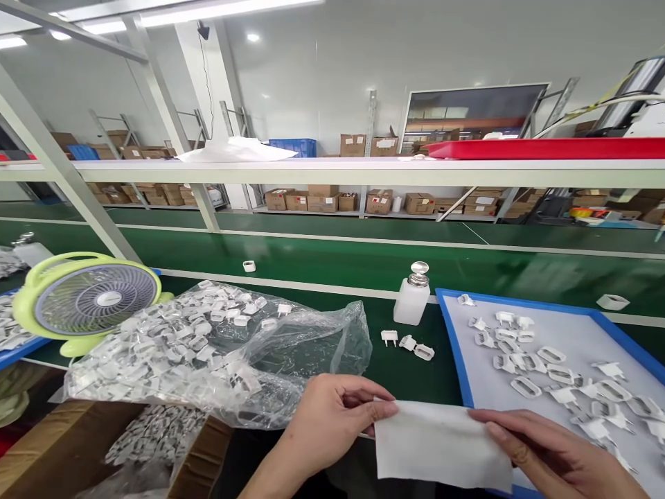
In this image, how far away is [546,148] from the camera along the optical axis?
40.5cm

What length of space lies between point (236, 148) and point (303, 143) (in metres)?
2.94

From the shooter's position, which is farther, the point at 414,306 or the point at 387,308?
the point at 387,308

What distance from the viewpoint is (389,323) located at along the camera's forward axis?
0.54m

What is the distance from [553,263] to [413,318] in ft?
5.35

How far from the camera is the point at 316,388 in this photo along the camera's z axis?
0.785ft

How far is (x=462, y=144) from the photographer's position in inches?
16.56

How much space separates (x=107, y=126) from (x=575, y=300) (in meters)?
5.67

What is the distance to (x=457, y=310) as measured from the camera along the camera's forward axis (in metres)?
0.55

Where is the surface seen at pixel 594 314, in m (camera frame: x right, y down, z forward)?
(0.634, 0.208, 0.546)

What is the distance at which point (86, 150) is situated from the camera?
3420mm

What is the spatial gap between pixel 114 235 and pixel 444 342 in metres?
0.99

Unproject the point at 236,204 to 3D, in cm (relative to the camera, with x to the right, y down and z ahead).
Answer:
(-170.0, -104.8, 378.9)

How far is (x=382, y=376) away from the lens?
16.89 inches

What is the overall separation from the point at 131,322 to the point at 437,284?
188.2cm

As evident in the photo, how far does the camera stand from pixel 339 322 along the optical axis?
17.82 inches

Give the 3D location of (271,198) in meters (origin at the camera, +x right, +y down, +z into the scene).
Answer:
(-0.982, -1.093, 3.448)

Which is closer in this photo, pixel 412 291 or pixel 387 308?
pixel 412 291

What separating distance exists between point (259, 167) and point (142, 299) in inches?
20.02

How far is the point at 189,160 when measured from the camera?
518mm
